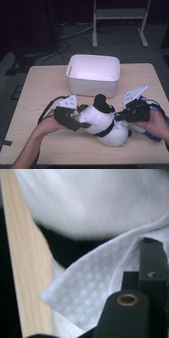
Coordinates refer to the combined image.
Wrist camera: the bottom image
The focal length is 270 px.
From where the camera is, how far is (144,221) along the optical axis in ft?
0.393

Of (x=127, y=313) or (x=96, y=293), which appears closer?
(x=127, y=313)

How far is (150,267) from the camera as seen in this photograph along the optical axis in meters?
0.080

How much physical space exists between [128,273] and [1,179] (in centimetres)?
28.5

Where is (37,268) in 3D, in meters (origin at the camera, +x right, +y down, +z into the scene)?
(-0.044, 0.015, 0.282)

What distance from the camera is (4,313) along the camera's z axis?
15.06 inches

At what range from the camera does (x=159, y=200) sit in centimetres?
11.3

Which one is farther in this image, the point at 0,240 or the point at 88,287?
the point at 0,240

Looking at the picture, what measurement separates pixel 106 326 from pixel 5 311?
1.122ft

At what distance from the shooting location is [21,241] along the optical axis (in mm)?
299

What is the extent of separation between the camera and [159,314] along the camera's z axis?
76mm

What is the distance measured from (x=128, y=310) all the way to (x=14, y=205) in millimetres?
274

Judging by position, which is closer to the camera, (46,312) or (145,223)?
(145,223)

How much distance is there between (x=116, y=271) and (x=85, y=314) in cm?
2.5

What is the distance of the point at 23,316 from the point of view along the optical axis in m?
0.269

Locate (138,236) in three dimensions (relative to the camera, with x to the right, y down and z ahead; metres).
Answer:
(0.023, -0.007, 0.114)

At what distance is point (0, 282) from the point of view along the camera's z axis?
0.399 metres
